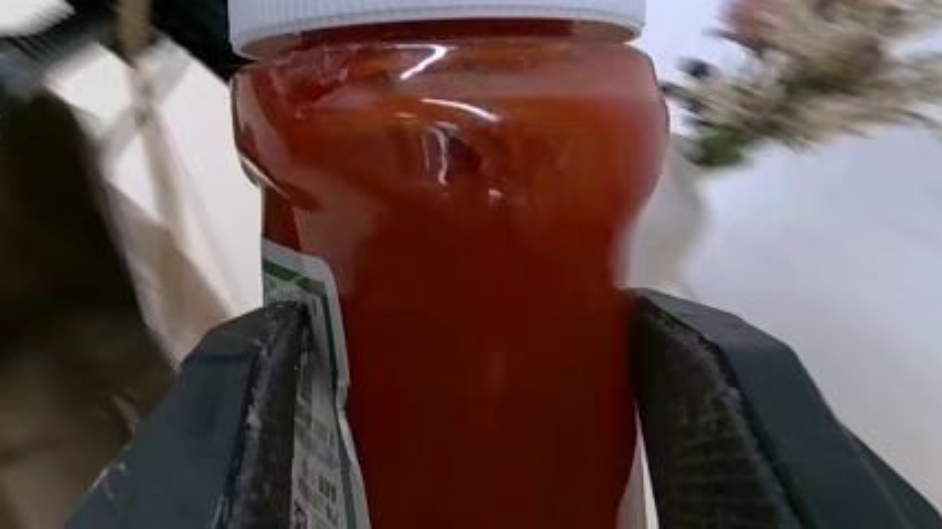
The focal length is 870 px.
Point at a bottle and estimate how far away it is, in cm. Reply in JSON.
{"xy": [454, 113], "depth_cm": 8.1}
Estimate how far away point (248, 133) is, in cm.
9.6
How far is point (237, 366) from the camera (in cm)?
7.9
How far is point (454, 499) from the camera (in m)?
0.089
